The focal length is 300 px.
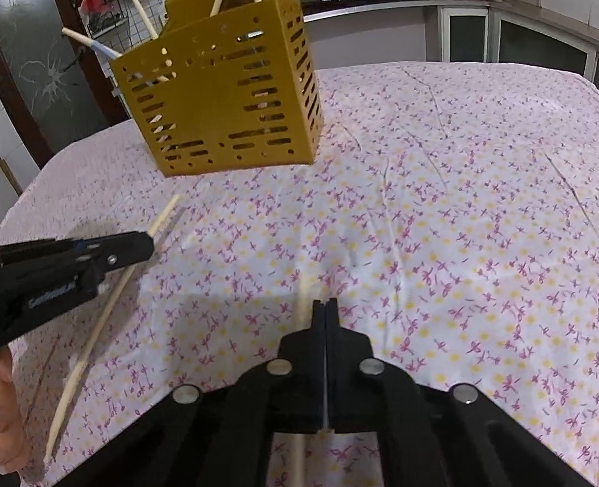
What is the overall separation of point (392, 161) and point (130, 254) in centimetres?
18.8

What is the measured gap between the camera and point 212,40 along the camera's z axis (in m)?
0.16

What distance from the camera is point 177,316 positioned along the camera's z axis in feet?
0.54

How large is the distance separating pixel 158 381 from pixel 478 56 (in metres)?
1.54

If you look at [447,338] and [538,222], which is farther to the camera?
[538,222]

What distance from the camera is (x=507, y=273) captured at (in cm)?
13.2

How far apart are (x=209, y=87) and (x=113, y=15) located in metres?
1.22

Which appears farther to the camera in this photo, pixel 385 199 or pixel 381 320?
pixel 385 199

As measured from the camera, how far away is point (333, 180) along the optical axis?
0.21m

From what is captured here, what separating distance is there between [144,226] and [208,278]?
0.09 meters

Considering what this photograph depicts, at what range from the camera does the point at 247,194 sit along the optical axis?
220 mm

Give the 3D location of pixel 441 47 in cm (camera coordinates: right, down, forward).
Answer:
(56.5, -79.2, 93.4)

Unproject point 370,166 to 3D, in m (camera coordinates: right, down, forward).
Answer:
(0.051, -0.055, 0.209)

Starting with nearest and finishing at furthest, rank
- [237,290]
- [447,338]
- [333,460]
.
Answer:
1. [333,460]
2. [447,338]
3. [237,290]

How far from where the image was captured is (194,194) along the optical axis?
0.24 meters

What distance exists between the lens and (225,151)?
23.6 centimetres

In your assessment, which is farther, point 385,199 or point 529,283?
point 385,199

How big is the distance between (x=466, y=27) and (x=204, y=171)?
1.30m

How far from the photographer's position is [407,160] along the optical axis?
0.672ft

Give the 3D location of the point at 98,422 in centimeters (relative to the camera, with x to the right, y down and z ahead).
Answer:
(-12.4, 10.9, 12.8)

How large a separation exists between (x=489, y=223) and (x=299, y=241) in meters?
0.12

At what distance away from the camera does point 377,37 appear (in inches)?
35.77

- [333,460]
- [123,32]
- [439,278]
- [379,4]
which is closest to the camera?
[333,460]
